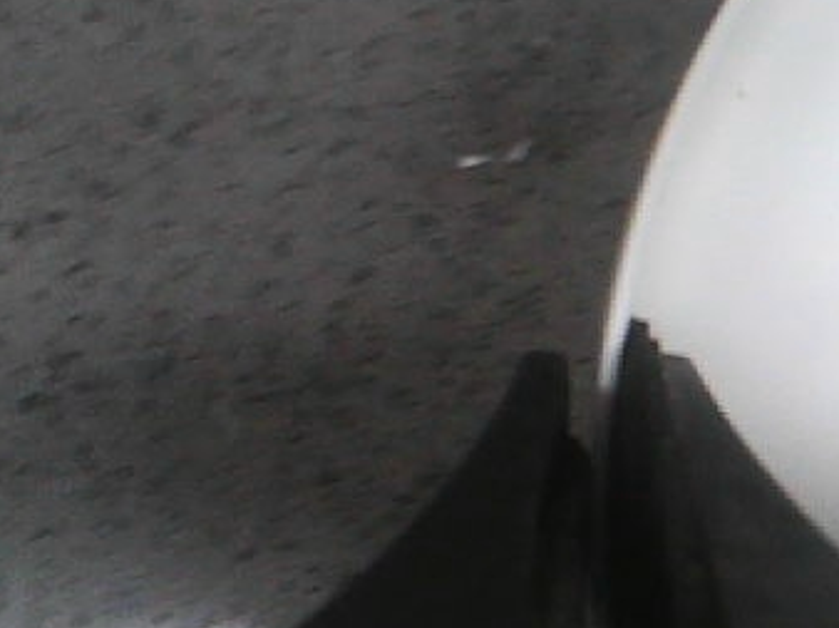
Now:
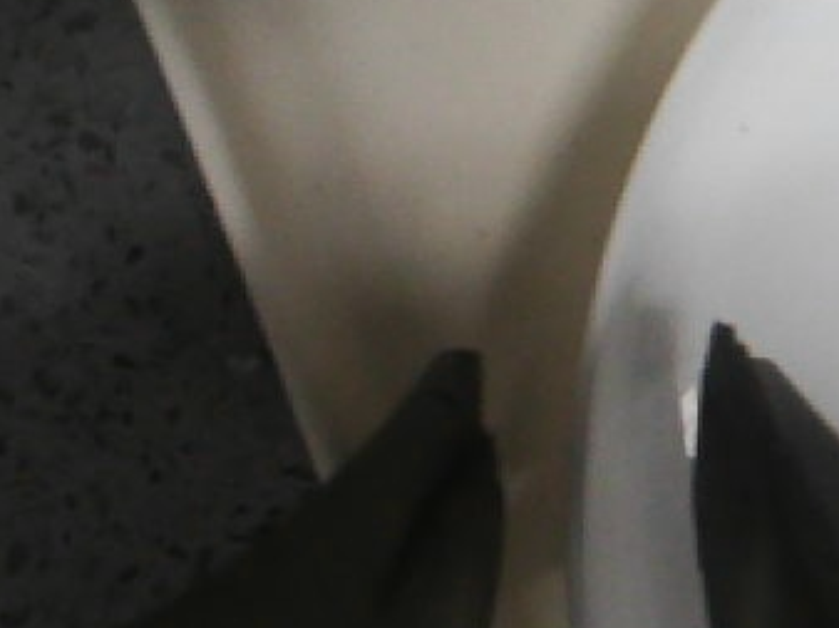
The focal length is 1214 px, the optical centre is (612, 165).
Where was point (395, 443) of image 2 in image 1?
on the gripper
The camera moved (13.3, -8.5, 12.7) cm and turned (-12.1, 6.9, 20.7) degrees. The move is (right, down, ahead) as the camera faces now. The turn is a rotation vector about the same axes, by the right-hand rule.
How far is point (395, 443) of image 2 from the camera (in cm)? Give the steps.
Match in image 1: it moves with the camera, so can't triangulate
Depth ≈ 10.1 cm
